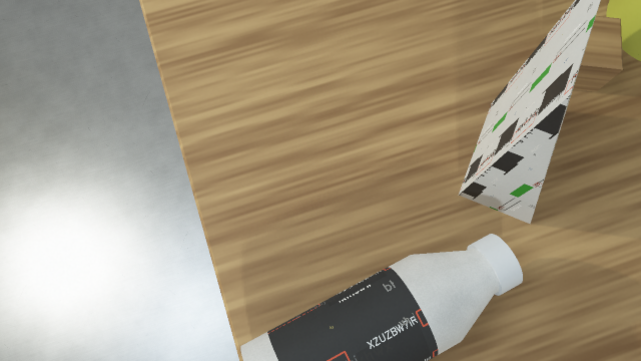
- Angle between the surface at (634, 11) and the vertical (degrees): 0
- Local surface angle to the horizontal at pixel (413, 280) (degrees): 32
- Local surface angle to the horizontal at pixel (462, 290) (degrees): 24
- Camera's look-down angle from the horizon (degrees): 75
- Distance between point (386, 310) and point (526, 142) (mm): 100
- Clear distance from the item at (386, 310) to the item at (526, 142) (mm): 23
